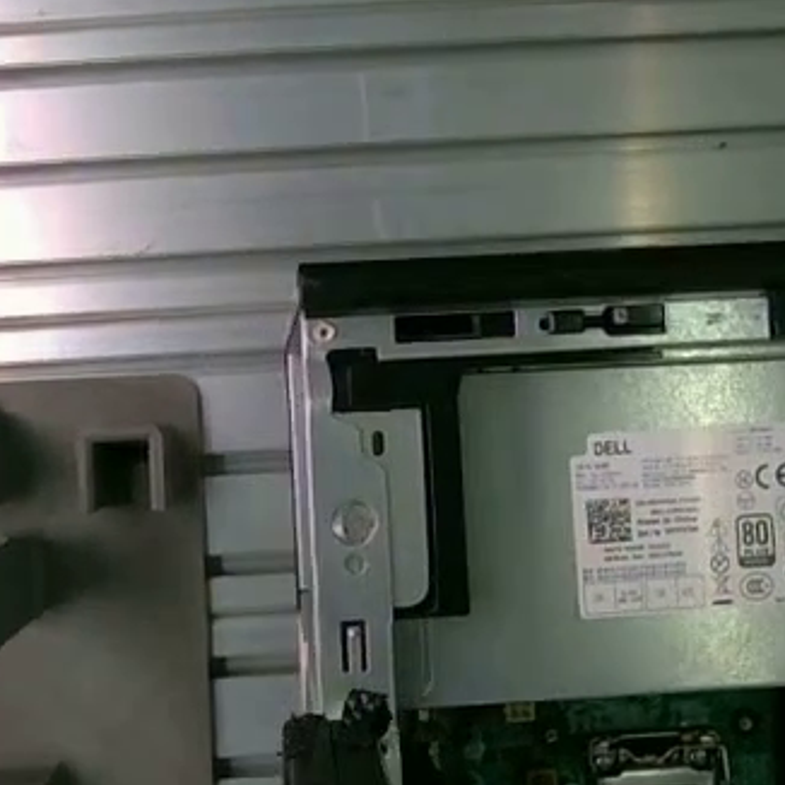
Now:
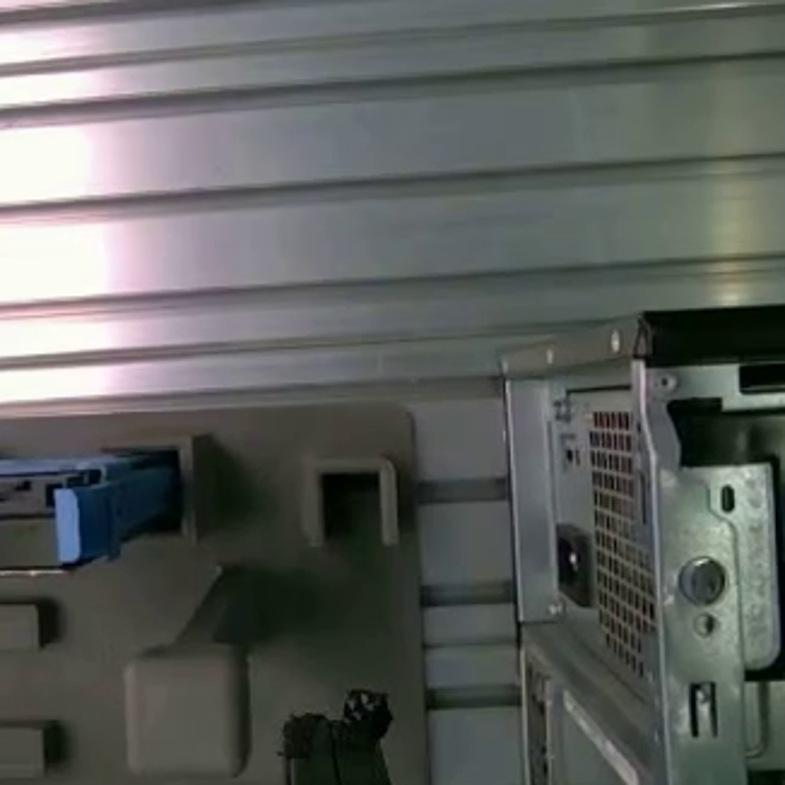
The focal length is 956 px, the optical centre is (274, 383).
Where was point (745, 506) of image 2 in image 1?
[394, 451]
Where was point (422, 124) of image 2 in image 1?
[214, 104]
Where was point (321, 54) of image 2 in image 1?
[116, 34]
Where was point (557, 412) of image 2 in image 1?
hidden
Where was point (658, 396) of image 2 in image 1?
[318, 346]
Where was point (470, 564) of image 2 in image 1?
[257, 534]
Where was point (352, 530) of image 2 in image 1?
[134, 500]
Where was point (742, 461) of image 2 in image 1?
[393, 407]
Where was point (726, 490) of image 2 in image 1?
[376, 434]
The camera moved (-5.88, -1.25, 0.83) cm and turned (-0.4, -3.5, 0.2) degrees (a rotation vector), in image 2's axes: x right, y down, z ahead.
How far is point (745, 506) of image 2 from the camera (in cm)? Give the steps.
Match in image 1: (394, 451)
Lens distortion: small
With the camera's turn undone = (394, 451) rotated by (0.4, 3.5, -0.2) degrees = (454, 444)
Shift in x = 454 − 745 = -291 px
Pixels from centre = 454 − 274 = 180 px
Depth = (focal length × move right − pixels from centre × move ahead) ÷ shift = (956 × (-5.88) − 180 × 0.83) ÷ (-291) = (-5621.28 − 149.4) ÷ (-291) = -5770.68 ÷ (-291) = 19.8 cm
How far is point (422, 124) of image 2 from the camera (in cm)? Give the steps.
Match in image 1: (214, 104)
Lens distortion: small
With the camera's turn undone = (214, 104) rotated by (0.4, 3.5, -0.2) degrees = (271, 97)
Shift in x = 271 − 422 = -151 px
Pixels from centre = 271 − 274 = -3 px
Depth = (focal length × move right − pixels from centre × move ahead) ÷ shift = (956 × (-5.88) − (-3) × 0.83) ÷ (-151) = (-5621.28 − (-2.49)) ÷ (-151) = -5618.79 ÷ (-151) = 37.2 cm
